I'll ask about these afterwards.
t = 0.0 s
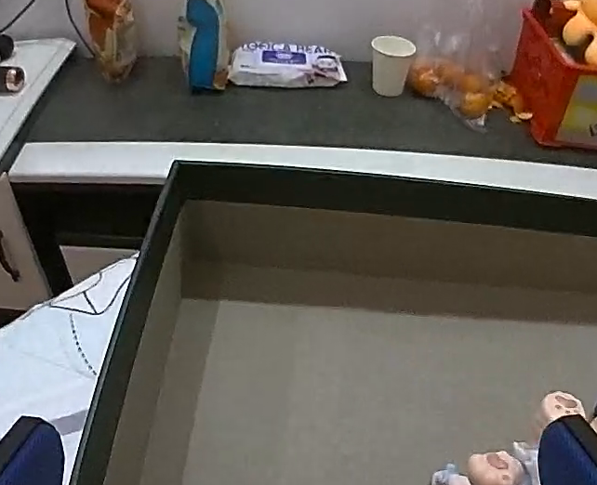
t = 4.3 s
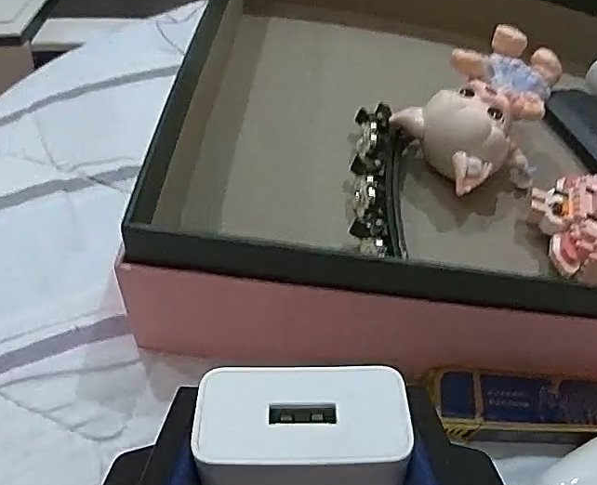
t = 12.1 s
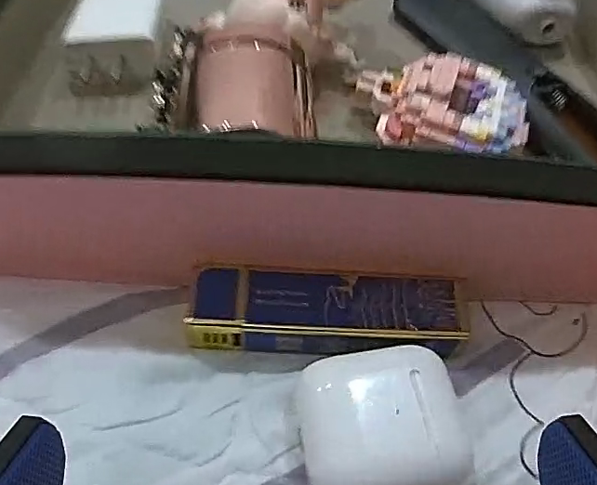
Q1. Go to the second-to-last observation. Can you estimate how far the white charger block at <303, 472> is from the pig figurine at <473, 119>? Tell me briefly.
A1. It's about 16.5 cm.

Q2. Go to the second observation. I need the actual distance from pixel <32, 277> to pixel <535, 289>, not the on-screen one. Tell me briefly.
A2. approx 16.7 cm

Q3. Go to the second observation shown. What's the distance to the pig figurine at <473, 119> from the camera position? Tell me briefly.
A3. About 21.6 cm.

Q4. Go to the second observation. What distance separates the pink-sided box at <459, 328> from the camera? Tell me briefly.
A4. It's about 15.9 cm away.

